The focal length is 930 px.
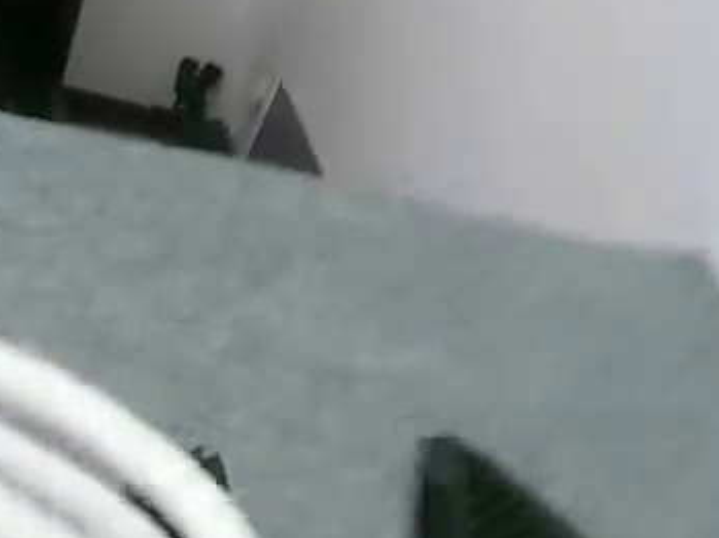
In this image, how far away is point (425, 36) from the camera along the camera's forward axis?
120.1 cm

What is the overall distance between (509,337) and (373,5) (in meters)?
0.933

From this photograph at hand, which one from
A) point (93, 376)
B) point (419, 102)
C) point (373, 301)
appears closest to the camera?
point (93, 376)

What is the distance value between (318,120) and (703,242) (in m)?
0.824

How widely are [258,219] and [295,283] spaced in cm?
4.9

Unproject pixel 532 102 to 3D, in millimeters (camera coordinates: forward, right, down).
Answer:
(976, 174, -167)

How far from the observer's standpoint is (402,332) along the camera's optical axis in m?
0.465

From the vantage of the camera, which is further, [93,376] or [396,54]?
[396,54]

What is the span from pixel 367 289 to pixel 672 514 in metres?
0.182

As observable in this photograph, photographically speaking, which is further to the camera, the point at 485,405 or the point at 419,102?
the point at 419,102

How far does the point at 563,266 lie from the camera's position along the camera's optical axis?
1.966ft

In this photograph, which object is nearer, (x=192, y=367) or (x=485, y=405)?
(x=192, y=367)

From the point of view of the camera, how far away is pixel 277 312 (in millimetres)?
433

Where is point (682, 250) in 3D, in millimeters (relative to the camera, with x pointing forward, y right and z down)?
(753, 251, -13)

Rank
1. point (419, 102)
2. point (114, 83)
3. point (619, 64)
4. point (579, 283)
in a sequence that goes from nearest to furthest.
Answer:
point (579, 283) → point (619, 64) → point (419, 102) → point (114, 83)

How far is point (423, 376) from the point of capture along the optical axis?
445 millimetres

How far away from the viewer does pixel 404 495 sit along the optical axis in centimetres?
37.8

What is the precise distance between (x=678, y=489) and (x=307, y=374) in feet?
0.649

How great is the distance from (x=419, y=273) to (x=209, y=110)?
1415mm

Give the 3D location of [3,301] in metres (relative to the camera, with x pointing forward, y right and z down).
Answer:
(0.363, -0.140, 0.013)

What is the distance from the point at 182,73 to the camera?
1.796 meters

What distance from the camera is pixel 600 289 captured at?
1.953 ft

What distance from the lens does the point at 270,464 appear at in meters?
0.359
